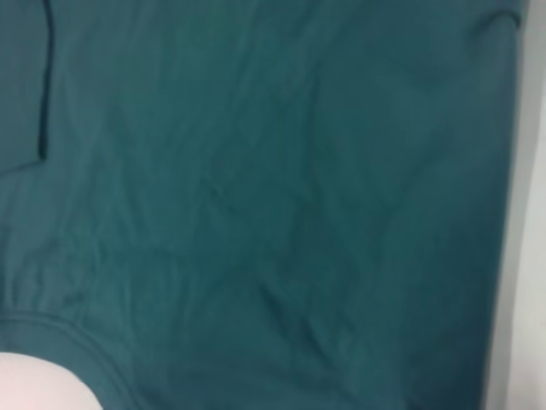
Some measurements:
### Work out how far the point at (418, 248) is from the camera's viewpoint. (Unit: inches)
Approximately 9.1 inches.

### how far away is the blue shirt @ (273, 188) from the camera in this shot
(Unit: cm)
The depth is 27.1 centimeters.

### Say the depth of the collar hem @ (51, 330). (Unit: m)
The collar hem @ (51, 330) sits about 0.343 meters away.

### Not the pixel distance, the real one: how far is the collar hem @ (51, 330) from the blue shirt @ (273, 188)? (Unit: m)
About 0.187 meters, straight-line.

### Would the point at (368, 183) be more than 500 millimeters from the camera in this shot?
No

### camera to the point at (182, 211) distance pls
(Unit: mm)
Close to 301 millimeters.

